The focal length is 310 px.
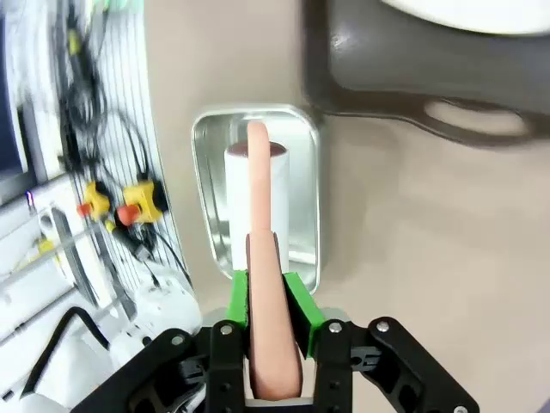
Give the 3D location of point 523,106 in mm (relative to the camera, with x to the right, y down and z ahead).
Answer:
(195, -83, 179)

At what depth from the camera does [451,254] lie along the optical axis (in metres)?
0.266

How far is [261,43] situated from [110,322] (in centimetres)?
126.6

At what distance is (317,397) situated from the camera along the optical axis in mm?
76

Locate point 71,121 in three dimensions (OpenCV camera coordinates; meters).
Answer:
(-0.560, -0.247, 0.704)

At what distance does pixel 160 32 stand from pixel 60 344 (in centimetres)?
60.0

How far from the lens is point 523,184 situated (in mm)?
207

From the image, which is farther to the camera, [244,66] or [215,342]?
[244,66]

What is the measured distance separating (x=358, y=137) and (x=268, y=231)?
0.153 m

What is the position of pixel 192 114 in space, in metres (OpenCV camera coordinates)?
(-0.098, -0.114, 0.343)

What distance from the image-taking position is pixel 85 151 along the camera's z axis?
73.2cm

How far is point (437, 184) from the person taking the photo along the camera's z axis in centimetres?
24.9

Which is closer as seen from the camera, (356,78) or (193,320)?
(356,78)

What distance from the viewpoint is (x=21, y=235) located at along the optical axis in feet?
3.707

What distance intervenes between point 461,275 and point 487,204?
80mm

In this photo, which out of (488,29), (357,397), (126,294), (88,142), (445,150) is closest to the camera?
(488,29)

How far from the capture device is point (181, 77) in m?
0.329

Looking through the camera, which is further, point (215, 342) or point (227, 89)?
point (227, 89)

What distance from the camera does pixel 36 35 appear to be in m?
0.616

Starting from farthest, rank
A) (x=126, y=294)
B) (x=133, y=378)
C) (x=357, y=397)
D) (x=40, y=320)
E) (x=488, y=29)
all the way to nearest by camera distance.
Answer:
(x=40, y=320) → (x=126, y=294) → (x=357, y=397) → (x=488, y=29) → (x=133, y=378)

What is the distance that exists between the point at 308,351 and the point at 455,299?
249mm

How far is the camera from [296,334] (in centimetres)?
12.3

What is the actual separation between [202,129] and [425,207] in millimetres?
220
